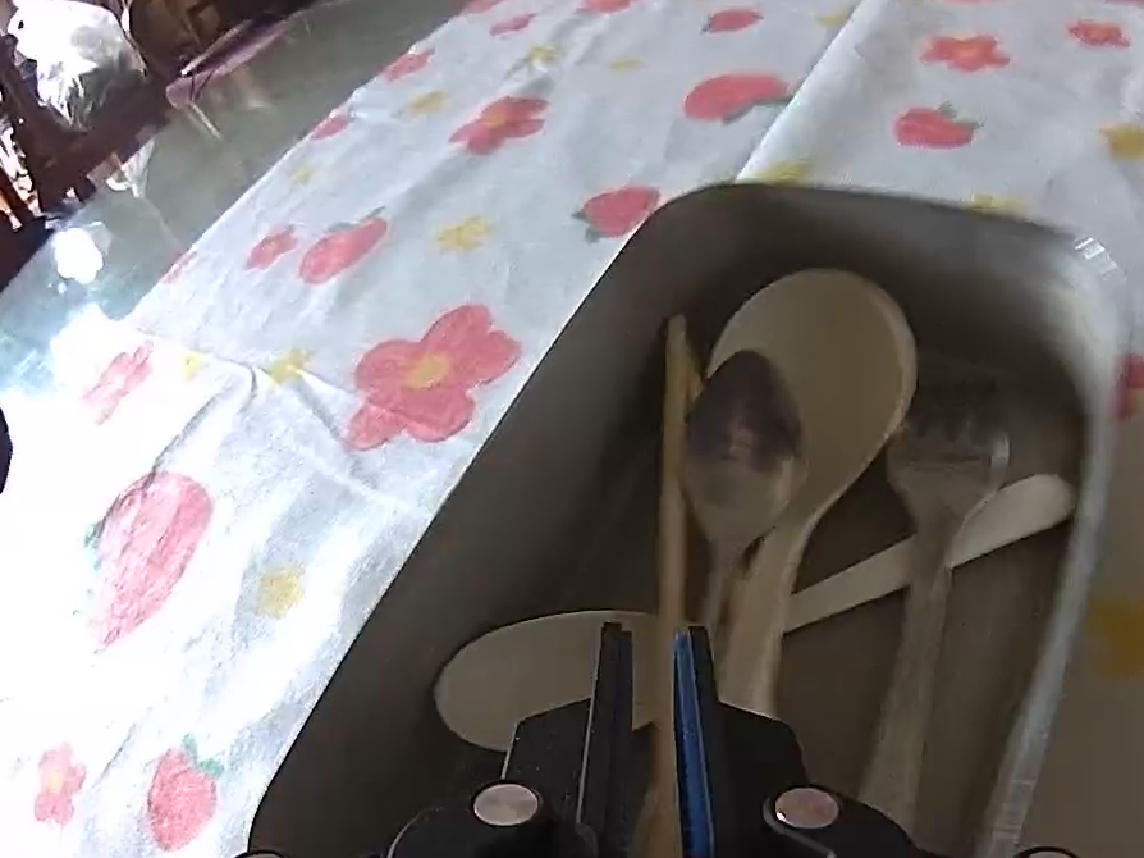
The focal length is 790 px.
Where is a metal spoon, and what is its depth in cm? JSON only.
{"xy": [741, 446], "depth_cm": 18.0}
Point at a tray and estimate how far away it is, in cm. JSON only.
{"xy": [541, 526], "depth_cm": 18.6}
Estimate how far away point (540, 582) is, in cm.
19.0
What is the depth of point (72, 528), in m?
0.285
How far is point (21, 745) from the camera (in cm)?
21.7
